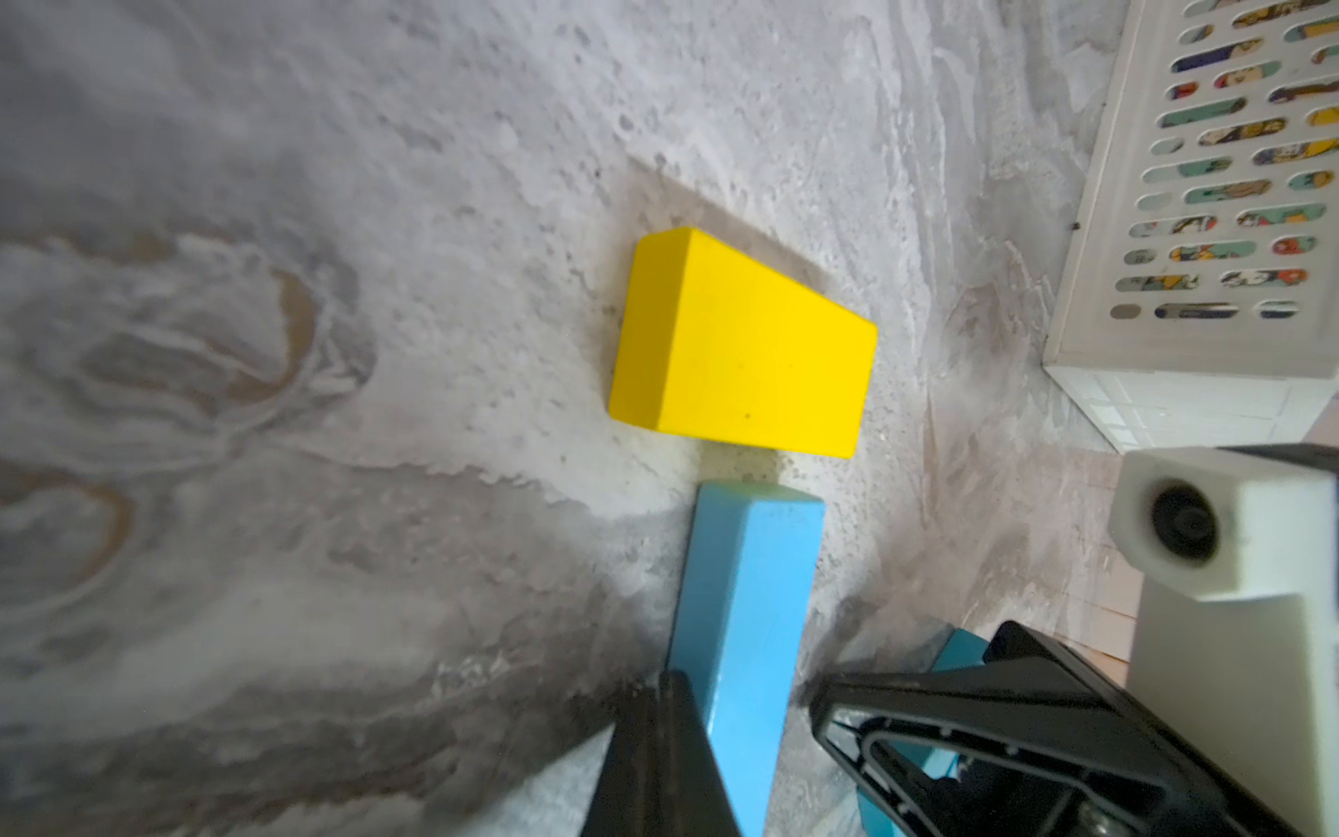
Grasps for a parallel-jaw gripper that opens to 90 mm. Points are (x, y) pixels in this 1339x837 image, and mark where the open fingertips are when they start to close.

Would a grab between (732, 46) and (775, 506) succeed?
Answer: No

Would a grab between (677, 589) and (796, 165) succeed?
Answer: No

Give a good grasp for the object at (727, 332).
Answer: [[650, 472], [711, 211]]

